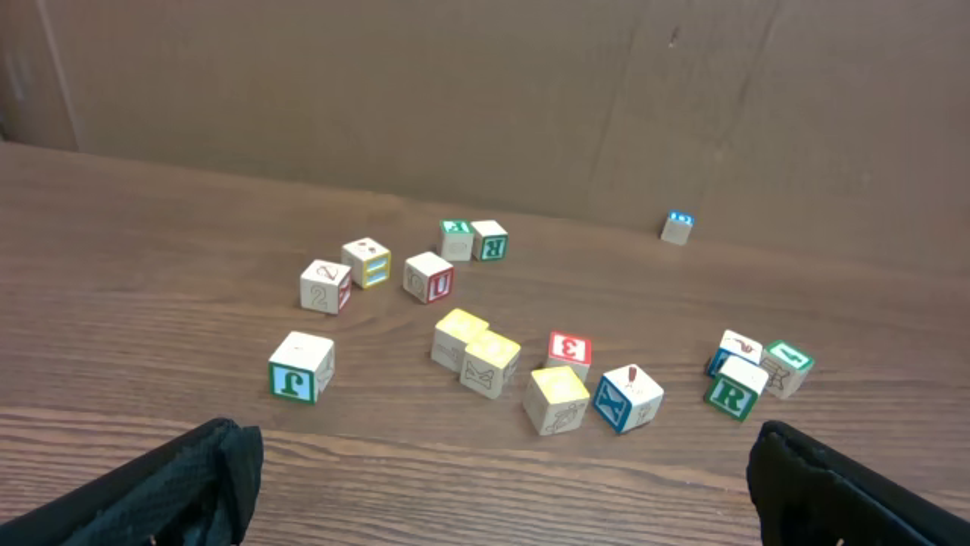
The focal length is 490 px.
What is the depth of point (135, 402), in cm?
29.1
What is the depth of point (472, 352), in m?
0.332
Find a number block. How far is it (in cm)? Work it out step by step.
Location: (300, 361)
Edge pixels: (294, 399), (308, 333)
Size in pixels = √((308 − 294)² + (399 − 333)²) = 67 px
True size ≈ 4.1 cm
Distance from the camera = focal length × true size ÷ size in pixels = 490 × 4.1 ÷ 67 = 30.0 cm
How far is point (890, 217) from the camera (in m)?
0.638
